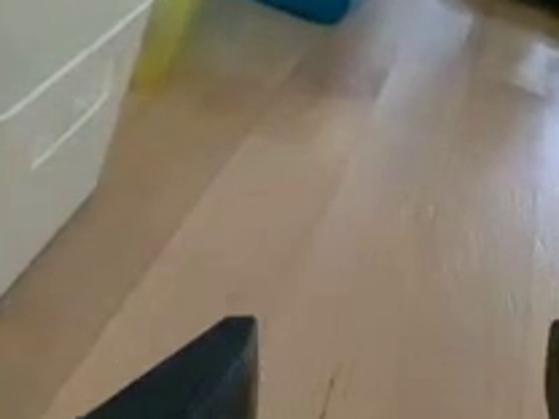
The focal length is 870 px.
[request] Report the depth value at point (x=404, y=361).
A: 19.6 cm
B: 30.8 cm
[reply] B: 30.8 cm
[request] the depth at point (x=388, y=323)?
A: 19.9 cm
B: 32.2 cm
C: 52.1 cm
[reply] B: 32.2 cm
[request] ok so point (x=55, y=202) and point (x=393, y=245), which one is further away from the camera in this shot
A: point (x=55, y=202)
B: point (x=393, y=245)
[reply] B: point (x=393, y=245)
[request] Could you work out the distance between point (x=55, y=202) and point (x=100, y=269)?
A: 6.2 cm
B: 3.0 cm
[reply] B: 3.0 cm
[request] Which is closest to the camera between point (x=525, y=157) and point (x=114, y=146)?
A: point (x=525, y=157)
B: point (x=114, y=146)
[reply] B: point (x=114, y=146)
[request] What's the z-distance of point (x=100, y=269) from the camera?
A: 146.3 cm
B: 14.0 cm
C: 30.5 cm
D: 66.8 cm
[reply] C: 30.5 cm
